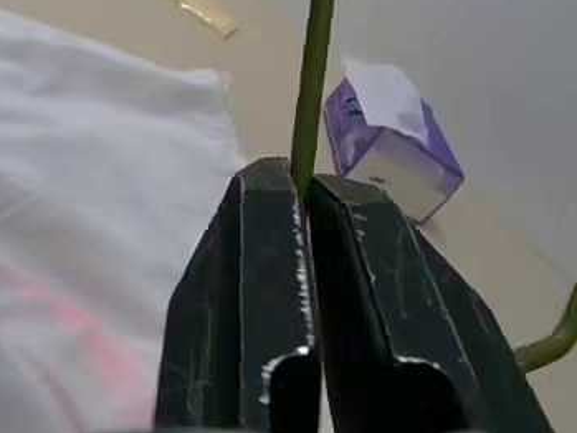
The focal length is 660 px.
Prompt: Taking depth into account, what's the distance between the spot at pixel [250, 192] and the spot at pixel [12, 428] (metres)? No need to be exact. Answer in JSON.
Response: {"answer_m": 0.19}

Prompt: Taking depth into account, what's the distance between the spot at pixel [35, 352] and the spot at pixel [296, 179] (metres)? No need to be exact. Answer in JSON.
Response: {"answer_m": 0.20}

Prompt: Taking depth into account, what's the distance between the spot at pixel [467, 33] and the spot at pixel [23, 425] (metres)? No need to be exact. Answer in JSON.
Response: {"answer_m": 0.54}

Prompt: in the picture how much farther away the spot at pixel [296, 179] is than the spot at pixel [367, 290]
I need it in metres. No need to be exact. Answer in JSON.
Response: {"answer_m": 0.02}

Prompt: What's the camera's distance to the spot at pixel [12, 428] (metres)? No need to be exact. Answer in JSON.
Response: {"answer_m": 0.22}

